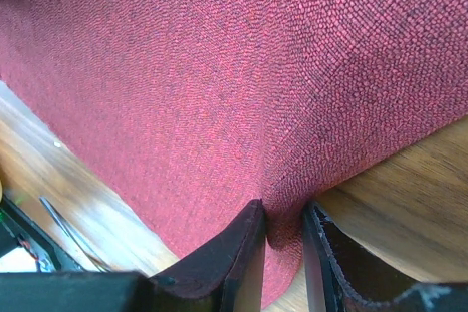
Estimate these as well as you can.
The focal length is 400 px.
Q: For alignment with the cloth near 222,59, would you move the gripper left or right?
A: Left.
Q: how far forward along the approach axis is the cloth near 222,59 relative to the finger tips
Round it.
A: 3 centimetres.
